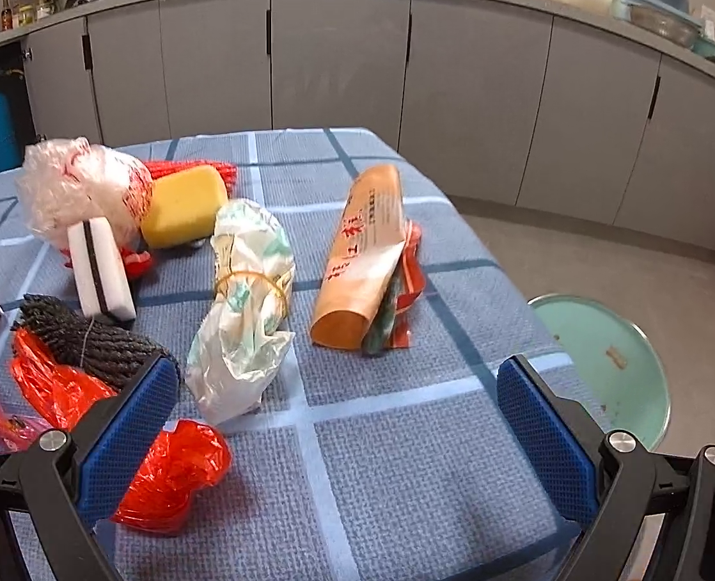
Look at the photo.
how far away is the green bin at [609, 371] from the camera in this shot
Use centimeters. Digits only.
43.3
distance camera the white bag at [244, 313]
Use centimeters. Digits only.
18.5
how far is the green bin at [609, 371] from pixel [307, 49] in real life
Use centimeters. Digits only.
113.4
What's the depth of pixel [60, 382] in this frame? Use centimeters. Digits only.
13.9
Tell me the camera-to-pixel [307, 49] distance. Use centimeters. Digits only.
103.1
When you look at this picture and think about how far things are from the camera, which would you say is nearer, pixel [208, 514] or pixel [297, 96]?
pixel [208, 514]
